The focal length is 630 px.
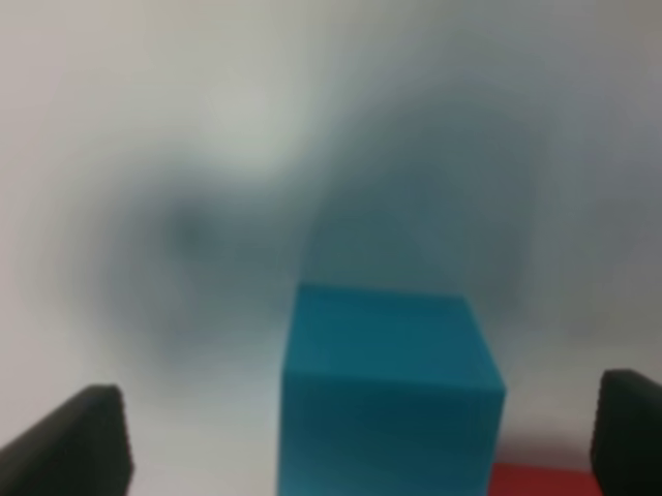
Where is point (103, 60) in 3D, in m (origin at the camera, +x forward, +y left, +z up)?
(0.144, 0.052, 0.043)

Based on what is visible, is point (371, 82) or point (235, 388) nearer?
point (371, 82)

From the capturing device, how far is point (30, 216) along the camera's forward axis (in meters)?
0.157

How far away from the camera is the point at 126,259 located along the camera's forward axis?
159 millimetres

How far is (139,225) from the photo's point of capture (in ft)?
0.513

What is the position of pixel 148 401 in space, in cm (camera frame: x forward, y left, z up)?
(17.1, 5.0, -4.1)

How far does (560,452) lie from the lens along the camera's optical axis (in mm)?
167

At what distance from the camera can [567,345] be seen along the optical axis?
0.511ft

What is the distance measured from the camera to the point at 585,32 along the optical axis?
13.3cm

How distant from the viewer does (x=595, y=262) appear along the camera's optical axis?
0.486 feet

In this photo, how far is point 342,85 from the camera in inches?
5.57

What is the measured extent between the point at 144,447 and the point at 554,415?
0.362 ft

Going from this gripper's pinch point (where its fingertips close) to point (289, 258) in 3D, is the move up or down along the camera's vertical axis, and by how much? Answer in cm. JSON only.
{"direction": "up", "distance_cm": 2.7}

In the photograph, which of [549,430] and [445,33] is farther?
[549,430]

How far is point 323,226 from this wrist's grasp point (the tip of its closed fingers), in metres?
0.049

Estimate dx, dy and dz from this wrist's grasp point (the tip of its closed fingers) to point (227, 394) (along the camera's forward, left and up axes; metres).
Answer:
(0.050, 0.031, -0.009)

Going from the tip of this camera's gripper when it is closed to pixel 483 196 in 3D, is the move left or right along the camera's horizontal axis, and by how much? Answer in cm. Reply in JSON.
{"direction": "right", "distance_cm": 3.3}

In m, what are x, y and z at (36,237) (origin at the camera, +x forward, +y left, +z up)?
(0.158, 0.074, 0.003)

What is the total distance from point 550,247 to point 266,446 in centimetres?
9.2

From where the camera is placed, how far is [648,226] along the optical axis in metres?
0.145

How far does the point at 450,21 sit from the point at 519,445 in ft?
0.356

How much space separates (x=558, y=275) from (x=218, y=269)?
8.3 cm

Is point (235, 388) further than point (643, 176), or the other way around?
point (235, 388)

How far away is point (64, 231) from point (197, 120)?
44 millimetres

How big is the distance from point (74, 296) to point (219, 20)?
0.078m
